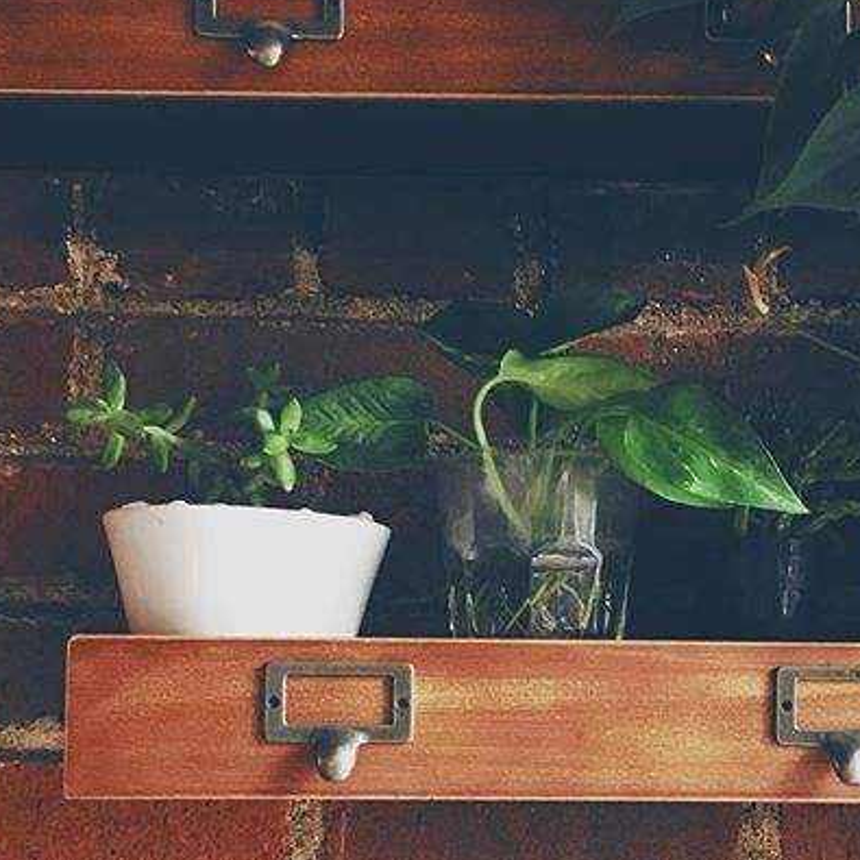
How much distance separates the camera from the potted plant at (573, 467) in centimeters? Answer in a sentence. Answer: The camera is 105.1 centimeters from the potted plant at (573, 467).
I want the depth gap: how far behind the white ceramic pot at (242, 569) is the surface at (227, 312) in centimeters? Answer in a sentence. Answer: Depth difference is 17.6 centimeters.
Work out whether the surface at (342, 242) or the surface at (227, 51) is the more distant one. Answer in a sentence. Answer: That would be the surface at (342, 242).
